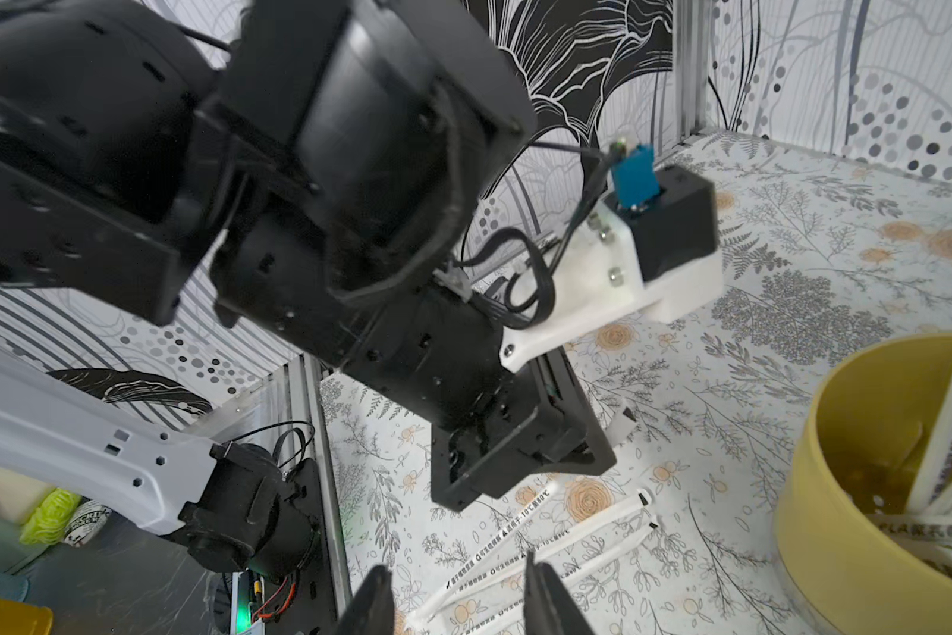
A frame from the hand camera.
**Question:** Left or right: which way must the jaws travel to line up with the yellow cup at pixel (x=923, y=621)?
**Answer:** I'm going with right.

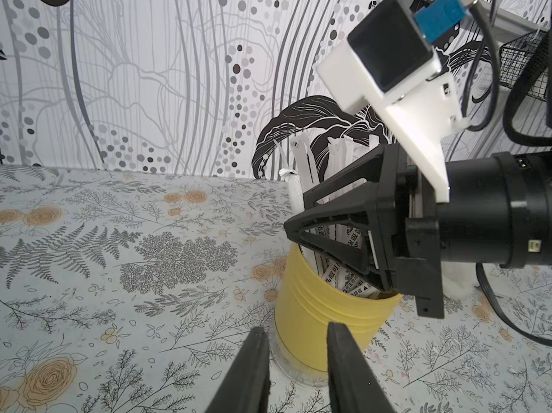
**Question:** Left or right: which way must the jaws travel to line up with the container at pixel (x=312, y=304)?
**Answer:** I'm going with right.

